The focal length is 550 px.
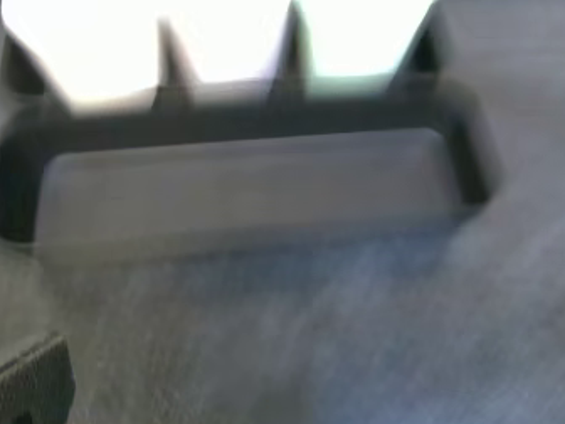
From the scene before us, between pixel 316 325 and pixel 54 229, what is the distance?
158mm

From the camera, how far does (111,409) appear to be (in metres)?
0.268

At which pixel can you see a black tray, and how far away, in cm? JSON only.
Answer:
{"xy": [246, 204], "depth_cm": 32.6}

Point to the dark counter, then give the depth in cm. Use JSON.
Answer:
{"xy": [279, 359], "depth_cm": 28.3}

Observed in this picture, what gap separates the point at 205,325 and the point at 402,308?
0.352 ft

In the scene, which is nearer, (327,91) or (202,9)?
(202,9)

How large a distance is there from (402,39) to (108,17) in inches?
6.34

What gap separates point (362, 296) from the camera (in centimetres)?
30.2

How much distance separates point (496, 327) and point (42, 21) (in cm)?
29.0

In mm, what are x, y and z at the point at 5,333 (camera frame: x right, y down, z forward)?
(-142, 63, 285)

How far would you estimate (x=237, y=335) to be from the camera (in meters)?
0.288

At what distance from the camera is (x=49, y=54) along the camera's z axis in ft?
0.929

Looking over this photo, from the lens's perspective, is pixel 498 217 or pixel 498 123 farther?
pixel 498 123

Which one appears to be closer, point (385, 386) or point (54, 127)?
point (385, 386)

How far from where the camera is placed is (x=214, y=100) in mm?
318

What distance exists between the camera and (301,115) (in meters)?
0.334

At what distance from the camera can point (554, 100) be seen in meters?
0.380

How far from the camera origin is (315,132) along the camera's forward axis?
34.8cm

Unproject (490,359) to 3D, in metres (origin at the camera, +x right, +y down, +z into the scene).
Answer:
(0.111, 0.078, 0.286)
